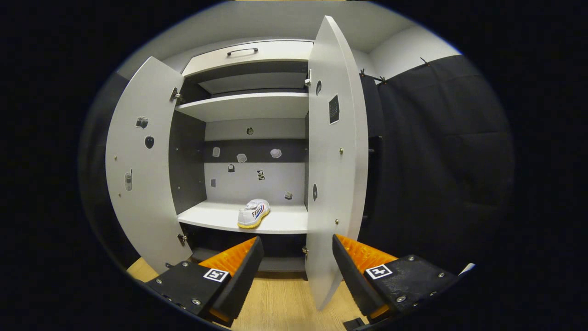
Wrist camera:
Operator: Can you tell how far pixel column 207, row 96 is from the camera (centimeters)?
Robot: Pixel column 207, row 96 sits about 57.9 centimeters away.
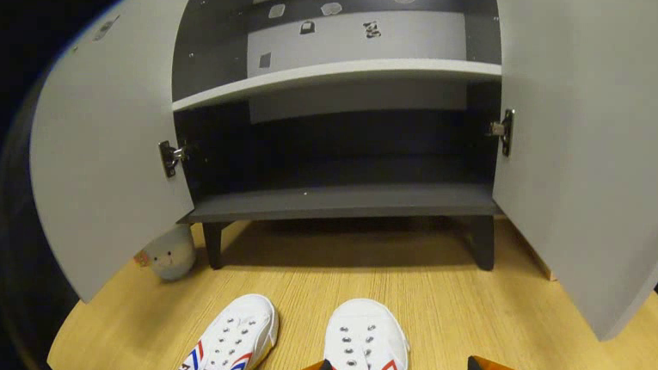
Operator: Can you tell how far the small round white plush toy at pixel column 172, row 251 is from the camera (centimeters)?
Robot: The small round white plush toy at pixel column 172, row 251 sits about 43.2 centimeters away.
